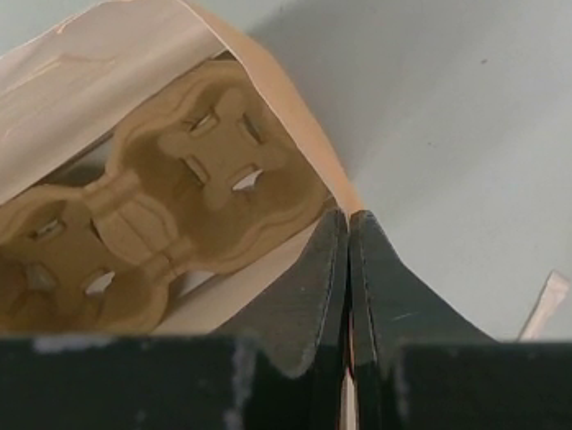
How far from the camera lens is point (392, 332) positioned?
8.0 centimetres

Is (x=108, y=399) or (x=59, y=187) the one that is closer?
(x=108, y=399)

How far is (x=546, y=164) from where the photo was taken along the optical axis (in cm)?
38.8

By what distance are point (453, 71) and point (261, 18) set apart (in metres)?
0.120

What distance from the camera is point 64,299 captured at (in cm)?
38.1

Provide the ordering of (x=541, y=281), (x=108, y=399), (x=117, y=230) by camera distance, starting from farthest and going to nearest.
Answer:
(x=541, y=281) → (x=117, y=230) → (x=108, y=399)

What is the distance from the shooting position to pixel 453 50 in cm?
37.4

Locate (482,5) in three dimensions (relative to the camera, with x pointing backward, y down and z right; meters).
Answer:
(-0.367, -0.126, 0.119)

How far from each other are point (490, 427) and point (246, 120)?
341 mm

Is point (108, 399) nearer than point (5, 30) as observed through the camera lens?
Yes

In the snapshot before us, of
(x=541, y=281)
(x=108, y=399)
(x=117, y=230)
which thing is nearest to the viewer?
(x=108, y=399)

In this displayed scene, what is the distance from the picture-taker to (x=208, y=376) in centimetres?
3.4

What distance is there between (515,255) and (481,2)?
16.0 centimetres

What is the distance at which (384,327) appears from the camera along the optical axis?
82mm

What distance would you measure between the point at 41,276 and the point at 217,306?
3.86 inches

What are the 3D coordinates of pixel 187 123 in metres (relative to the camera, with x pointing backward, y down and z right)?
(-0.359, -0.051, -0.054)

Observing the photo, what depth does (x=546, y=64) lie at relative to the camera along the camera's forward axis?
1.226ft

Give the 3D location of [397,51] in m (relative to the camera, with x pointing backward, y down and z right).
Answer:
(-0.375, -0.098, 0.067)

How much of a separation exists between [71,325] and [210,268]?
0.085 m

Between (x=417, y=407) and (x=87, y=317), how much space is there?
374 millimetres

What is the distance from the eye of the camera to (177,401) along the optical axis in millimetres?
34

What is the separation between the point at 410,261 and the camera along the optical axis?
0.405 metres
